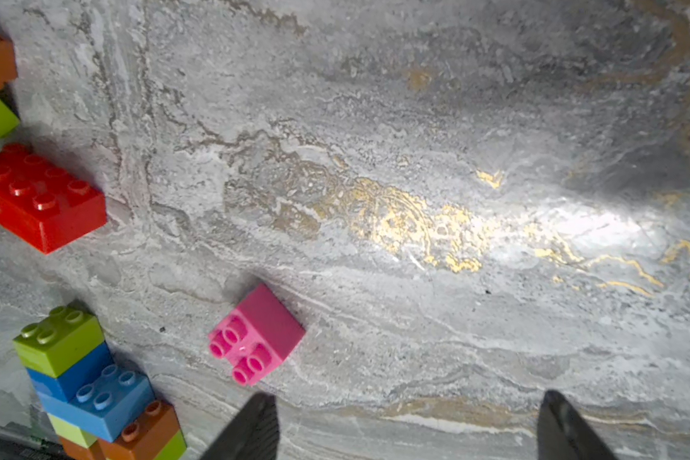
If I draw an arrow from the orange brick at x=144, y=438 to the gripper, does it point right or left?
Answer: right
Does a band rising from the image's bottom edge touch the lime green brick at x=55, y=341 before it touches the orange brick at x=144, y=438?
Answer: no
If the lime green brick at x=55, y=341 is towed to the left on screen, is it being pulled toward the pink brick at x=257, y=336?
Answer: no
If the box drawn around the orange brick at x=144, y=438 is expanded until it covers the pink brick at x=257, y=336 too, which vertical edge of the box stays where it was, the right or left one?
Answer: left
Pulling a blind down over this picture from the top, which disappears first: the orange brick at x=144, y=438 or the lime green brick at x=55, y=341?
Answer: the lime green brick
